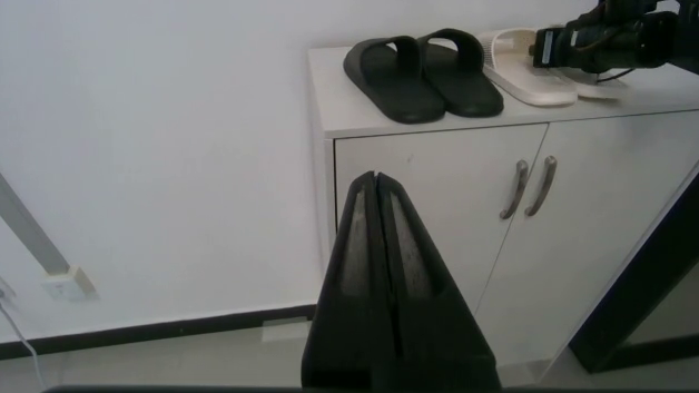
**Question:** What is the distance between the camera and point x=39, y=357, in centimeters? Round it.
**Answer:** Estimated at 101 cm.

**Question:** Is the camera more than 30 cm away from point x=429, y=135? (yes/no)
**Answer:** Yes.

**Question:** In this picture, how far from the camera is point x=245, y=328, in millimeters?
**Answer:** I'd say 1092 mm.

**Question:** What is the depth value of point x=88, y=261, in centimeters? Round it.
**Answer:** Approximately 85 cm.

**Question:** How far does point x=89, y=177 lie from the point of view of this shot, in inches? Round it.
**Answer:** Close to 28 in.

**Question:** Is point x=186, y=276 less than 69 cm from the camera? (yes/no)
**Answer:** No.

